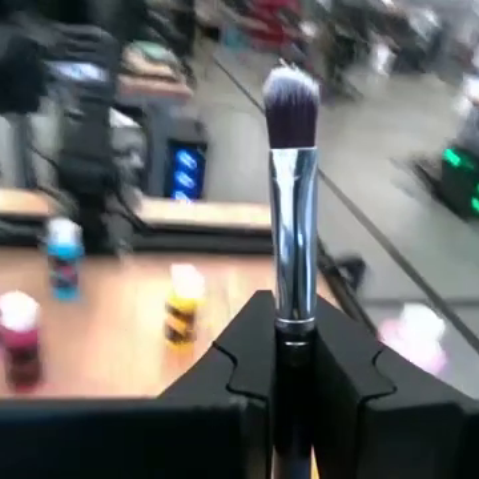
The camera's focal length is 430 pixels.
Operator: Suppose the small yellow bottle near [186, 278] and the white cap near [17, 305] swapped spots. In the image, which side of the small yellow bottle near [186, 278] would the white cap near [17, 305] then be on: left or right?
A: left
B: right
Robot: B
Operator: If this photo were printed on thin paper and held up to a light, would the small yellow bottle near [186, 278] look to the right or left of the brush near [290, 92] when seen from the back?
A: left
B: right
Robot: B
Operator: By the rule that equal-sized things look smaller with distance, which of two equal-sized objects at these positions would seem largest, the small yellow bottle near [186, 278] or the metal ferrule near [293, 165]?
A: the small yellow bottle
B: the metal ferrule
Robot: B
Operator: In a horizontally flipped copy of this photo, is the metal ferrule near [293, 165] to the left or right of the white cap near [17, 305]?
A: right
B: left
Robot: B
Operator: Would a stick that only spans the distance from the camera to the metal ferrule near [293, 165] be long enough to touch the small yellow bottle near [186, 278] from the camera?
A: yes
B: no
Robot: B
